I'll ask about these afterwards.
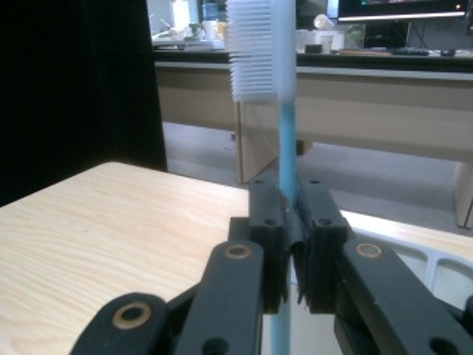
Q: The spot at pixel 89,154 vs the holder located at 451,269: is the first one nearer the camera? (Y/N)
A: N.
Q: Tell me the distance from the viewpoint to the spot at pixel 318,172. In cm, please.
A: 202.9 centimetres.
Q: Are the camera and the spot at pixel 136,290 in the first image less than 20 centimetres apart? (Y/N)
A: N.
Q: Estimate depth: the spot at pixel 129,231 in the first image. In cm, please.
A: 45.6 centimetres.
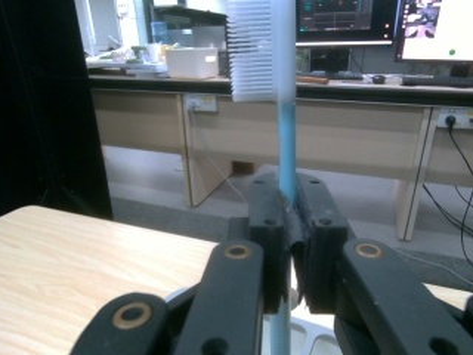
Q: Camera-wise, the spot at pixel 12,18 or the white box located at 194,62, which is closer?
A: The spot at pixel 12,18.
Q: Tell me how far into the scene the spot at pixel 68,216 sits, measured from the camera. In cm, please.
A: 60.3 centimetres.
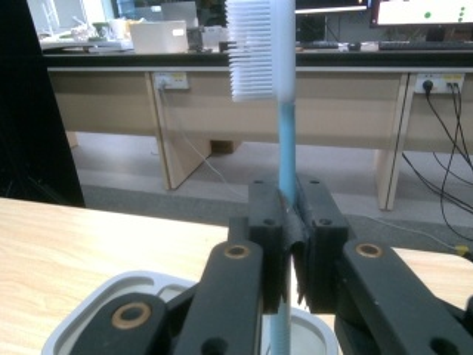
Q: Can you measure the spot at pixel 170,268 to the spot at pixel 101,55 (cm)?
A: 102.2 centimetres.
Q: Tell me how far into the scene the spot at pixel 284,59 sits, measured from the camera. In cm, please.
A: 8.6 centimetres.
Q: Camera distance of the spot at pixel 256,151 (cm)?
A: 227.6 centimetres.
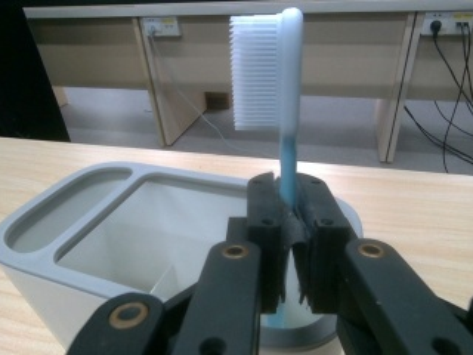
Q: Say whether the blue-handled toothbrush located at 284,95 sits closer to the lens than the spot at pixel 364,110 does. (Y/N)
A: Y.
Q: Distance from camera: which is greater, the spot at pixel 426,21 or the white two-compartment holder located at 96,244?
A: The spot at pixel 426,21.
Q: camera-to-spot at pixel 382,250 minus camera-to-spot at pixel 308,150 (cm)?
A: -161.0 centimetres.
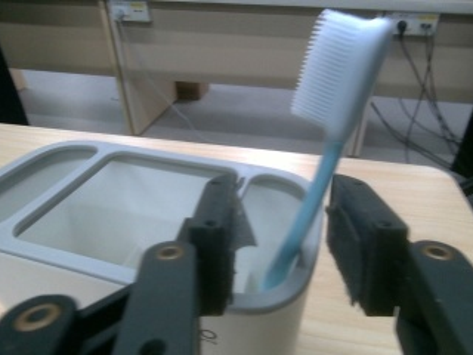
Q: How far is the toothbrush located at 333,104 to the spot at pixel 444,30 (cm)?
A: 139.8 centimetres.
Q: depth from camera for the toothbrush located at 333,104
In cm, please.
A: 9.5 centimetres.
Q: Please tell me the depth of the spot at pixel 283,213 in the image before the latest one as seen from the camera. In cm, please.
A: 8.8 centimetres.
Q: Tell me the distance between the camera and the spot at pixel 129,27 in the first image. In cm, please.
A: 130.4 centimetres.
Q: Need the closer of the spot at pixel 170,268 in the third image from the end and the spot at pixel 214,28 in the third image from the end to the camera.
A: The spot at pixel 170,268 in the third image from the end.
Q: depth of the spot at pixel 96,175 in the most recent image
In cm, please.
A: 16.3 centimetres.
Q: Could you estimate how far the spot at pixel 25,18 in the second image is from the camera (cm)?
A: 124.3 centimetres.
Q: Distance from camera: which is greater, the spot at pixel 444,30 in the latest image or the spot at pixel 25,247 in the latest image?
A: The spot at pixel 444,30 in the latest image.
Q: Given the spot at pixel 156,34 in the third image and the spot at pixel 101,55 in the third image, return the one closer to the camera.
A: The spot at pixel 101,55 in the third image.
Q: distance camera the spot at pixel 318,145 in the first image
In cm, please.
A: 244.7 centimetres.
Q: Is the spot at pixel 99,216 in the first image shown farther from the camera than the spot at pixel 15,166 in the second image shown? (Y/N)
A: N.
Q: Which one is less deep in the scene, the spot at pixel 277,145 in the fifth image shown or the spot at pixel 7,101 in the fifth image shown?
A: The spot at pixel 7,101 in the fifth image shown.
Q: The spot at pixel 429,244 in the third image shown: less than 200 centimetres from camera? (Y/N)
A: Y.
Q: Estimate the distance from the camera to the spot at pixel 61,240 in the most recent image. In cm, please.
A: 15.6 centimetres.
